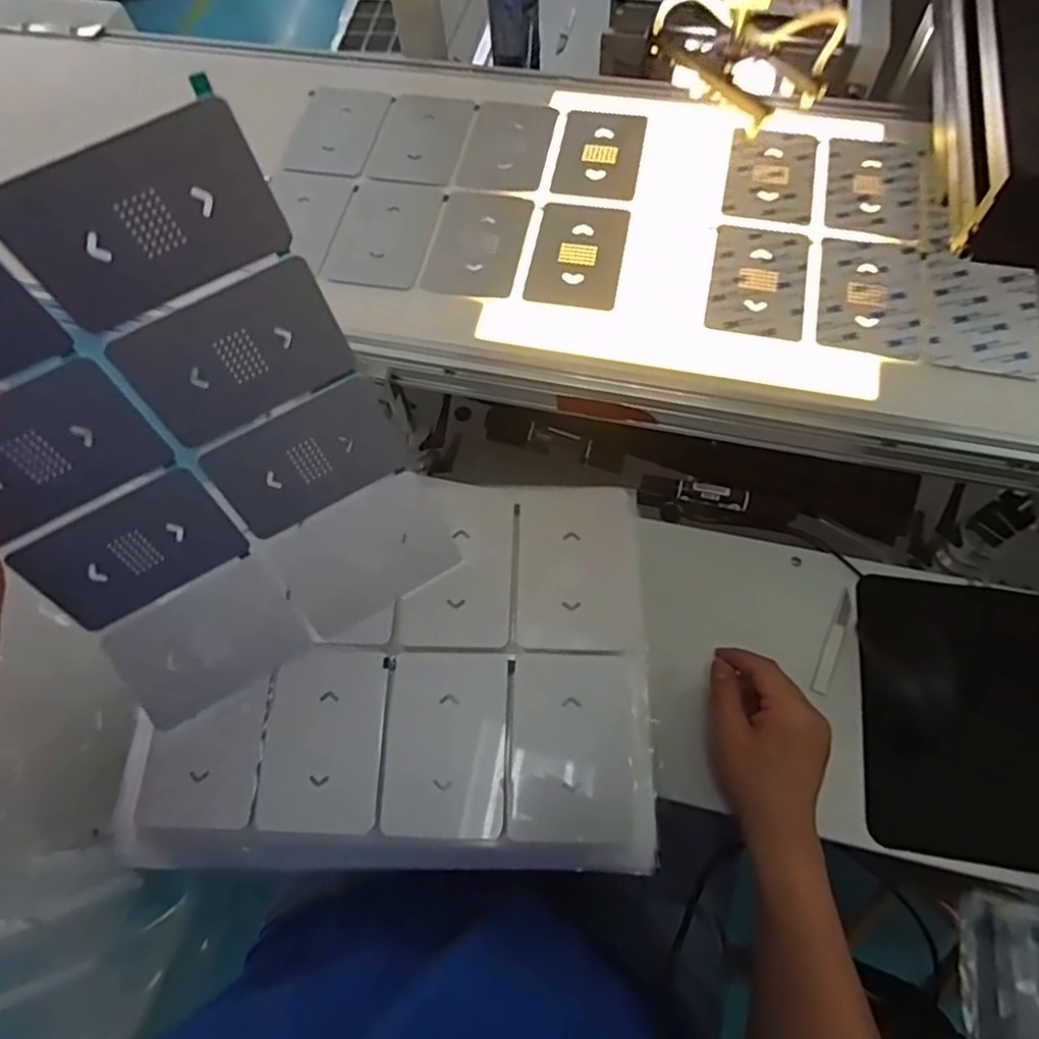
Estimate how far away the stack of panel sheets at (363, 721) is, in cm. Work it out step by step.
Opposite edges: (135, 725), (651, 725)
Actual size ~ 35.9 cm
Size in pixels = 651 - 135 = 516 px
Focal length ~ 660 px
Depth = focal length * actual size / size in pixels = 660 * 35.9 / 516 = 45.9 cm
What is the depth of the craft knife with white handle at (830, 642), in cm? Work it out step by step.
Opposite edges: (848, 594), (817, 695)
Actual size ~ 8.8 cm
Size in pixels = sqrt((848 - 817)**2 + (695 - 594)**2) = 106 px
Depth = focal length * actual size / size in pixels = 660 * 8.8 / 106 = 54.8 cm
